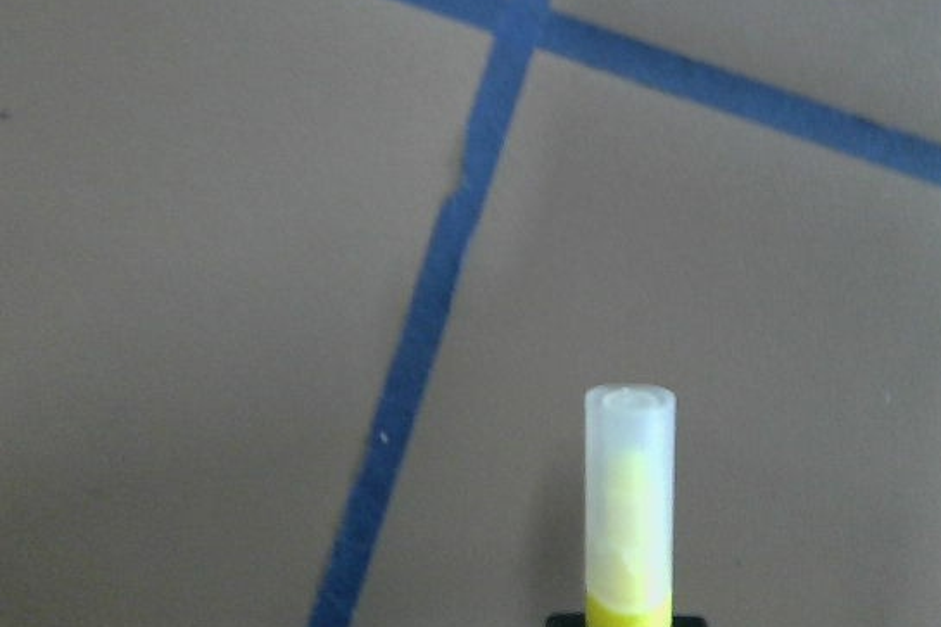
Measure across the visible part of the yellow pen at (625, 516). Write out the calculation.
Real size ~ 1.5 cm
Edge pixels: (586, 516), (672, 516)
Size in pixels = 672 - 586 = 86 px
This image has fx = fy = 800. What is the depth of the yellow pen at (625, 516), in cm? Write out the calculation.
Distance = focal length * real size / size in pixels = 800 * 1.5 / 86 = 14.0 cm
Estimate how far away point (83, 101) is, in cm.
19.1
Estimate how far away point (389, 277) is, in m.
0.195
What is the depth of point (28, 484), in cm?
19.2
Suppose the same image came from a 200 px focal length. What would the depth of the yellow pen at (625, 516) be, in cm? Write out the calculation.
Distance = focal length * real size / size in pixels = 200 * 1.5 / 86 = 3.5 cm
